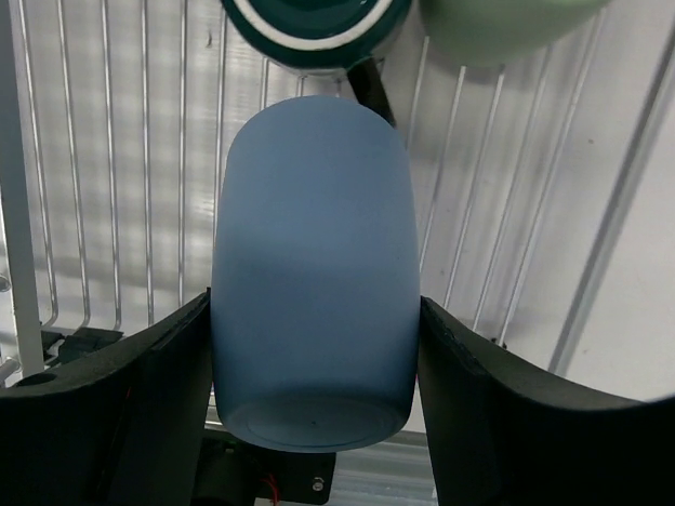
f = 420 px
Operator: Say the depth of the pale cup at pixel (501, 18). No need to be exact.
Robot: Approximately 16cm.
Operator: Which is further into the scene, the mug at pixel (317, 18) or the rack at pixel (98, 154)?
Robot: That's the rack.
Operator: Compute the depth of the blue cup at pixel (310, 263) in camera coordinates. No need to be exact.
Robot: It's about 11cm away.
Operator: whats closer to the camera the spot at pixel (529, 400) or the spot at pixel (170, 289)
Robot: That's the spot at pixel (529, 400).
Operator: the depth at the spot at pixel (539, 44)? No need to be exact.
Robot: The depth is 18cm.
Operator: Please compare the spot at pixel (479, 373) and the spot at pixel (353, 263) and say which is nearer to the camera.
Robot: The spot at pixel (479, 373) is closer.
